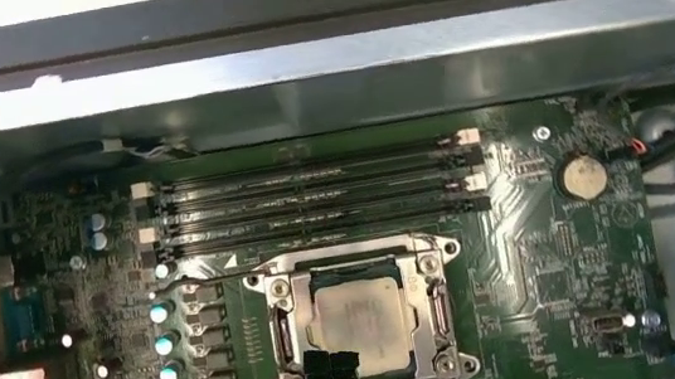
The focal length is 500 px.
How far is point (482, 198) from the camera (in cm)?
23.1
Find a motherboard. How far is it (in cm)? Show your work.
Pixel: (470, 248)
Edge pixels: (3, 318), (663, 284)
Size in the image = √((663 - 3)² + (318 - 284)²) = 661 px
Physical size ≈ 30.3 cm
Distance = focal length · physical size / size in the image = 500 · 30.3 / 661 = 22.9 cm
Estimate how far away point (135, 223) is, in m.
0.238
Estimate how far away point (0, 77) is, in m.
0.090
